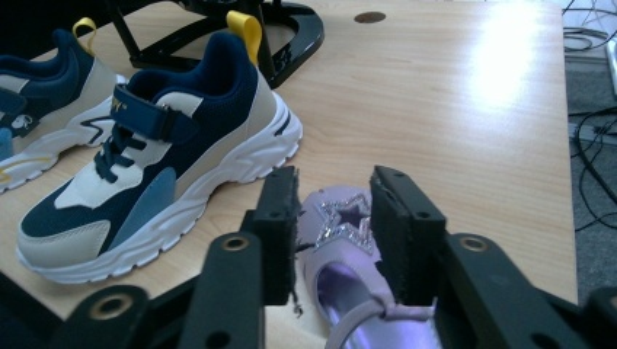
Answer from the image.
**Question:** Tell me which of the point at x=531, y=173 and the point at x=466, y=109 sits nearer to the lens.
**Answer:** the point at x=531, y=173

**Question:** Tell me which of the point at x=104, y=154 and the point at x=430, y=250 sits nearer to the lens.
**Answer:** the point at x=430, y=250

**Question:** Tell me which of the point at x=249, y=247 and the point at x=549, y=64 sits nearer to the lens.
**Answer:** the point at x=249, y=247

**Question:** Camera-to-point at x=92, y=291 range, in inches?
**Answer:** 8.5in

